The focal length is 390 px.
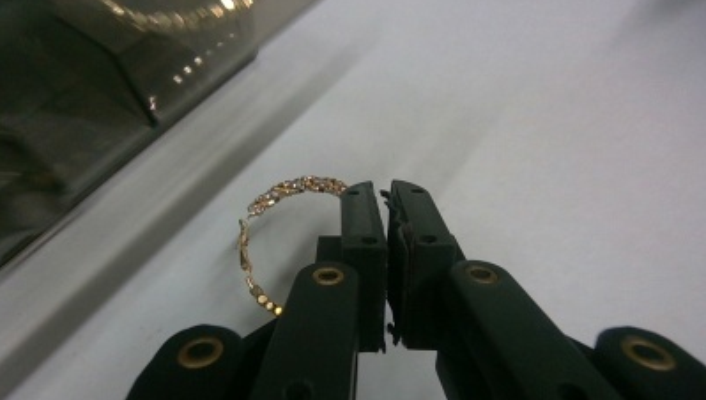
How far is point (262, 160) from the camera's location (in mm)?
156

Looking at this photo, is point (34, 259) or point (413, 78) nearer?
point (34, 259)

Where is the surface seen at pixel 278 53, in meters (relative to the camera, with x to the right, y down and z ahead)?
(-0.037, -0.072, 0.188)

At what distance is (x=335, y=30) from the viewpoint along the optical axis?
19.6 centimetres

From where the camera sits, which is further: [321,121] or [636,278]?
[321,121]

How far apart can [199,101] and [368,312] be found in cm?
13.6

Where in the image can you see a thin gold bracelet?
(266,222)

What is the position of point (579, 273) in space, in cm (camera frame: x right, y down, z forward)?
(7.7, 2.5, 13.1)

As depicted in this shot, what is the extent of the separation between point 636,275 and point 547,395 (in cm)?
11.0

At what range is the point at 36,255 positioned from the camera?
5.33 inches

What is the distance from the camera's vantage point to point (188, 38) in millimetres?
69

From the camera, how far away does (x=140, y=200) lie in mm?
147

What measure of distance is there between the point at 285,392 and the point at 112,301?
0.108 m

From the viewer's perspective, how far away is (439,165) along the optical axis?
0.153 m

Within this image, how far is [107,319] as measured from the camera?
0.124 metres

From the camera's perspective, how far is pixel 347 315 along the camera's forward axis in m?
0.061

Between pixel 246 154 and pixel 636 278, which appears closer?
pixel 636 278

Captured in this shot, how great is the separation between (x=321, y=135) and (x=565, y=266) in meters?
0.104
